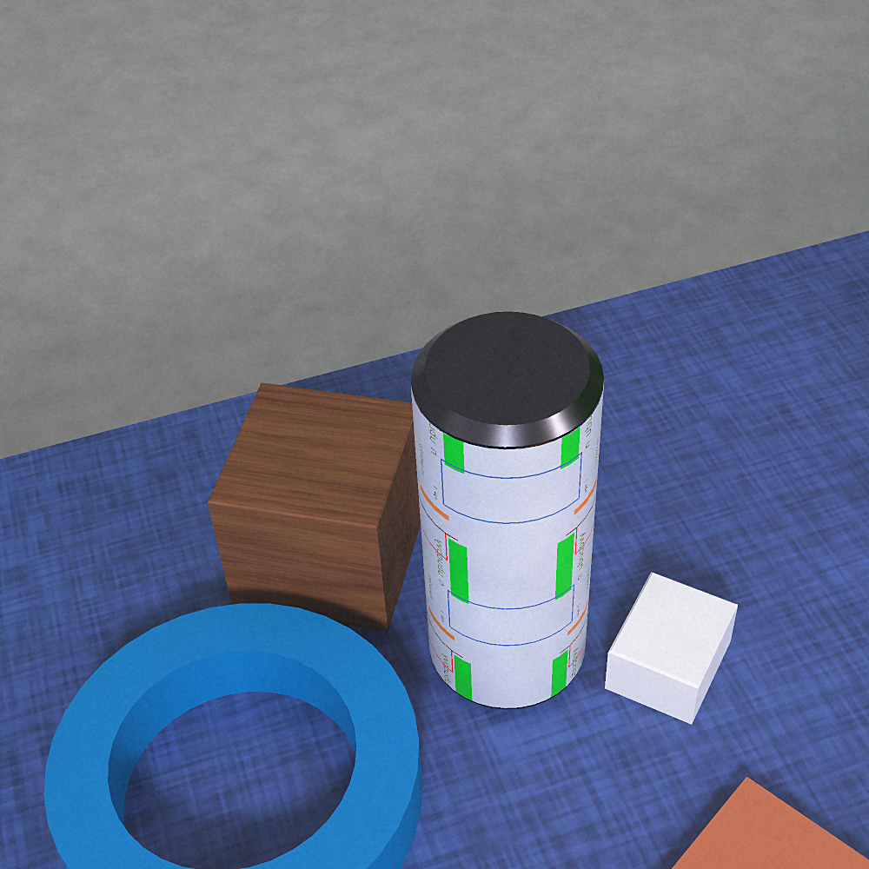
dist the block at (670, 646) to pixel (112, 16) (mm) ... 2428
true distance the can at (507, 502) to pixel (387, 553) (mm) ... 92
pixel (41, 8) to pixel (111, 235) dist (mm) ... 758
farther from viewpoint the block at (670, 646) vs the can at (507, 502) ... block
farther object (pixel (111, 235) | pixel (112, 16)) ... pixel (112, 16)
